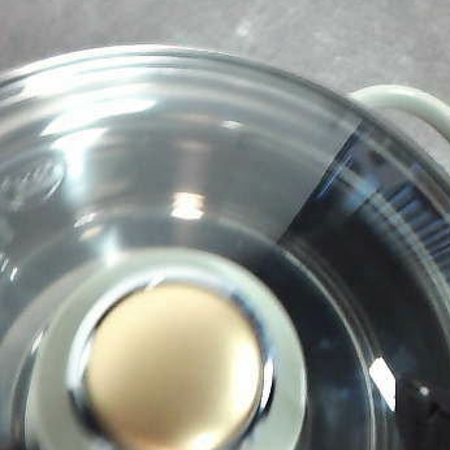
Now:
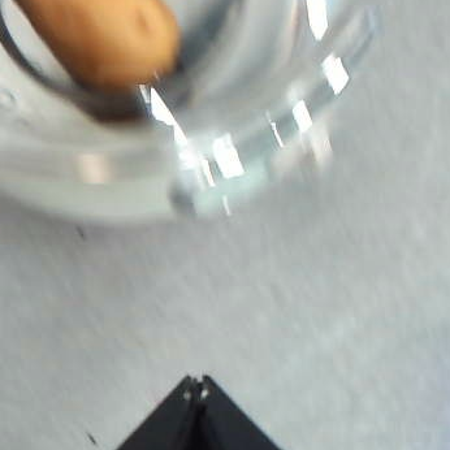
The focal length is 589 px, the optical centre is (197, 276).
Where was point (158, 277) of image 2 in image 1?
out of view
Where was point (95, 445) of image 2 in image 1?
out of view
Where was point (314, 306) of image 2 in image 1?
out of view
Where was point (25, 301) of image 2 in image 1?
out of view
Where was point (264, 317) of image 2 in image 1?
out of view
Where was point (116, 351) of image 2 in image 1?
out of view
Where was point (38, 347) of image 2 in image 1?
out of view
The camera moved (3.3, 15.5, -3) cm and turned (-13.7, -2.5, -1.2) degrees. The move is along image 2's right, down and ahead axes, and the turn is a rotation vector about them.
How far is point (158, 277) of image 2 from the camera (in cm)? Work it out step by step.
Same point in image 1: out of view, so can't triangulate
Estimated depth ≈ 35.4 cm
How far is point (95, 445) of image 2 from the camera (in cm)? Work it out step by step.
Same point in image 1: out of view, so can't triangulate
Estimated depth ≈ 34.8 cm
